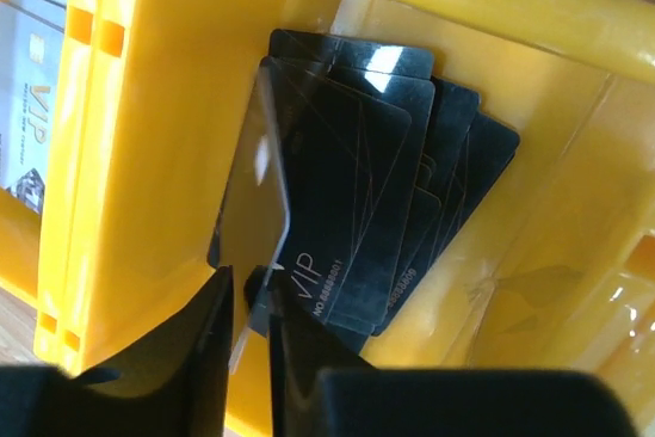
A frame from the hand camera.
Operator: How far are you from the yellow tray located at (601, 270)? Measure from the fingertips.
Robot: The distance separating the yellow tray located at (601, 270) from the fingertips is 0.088 m.
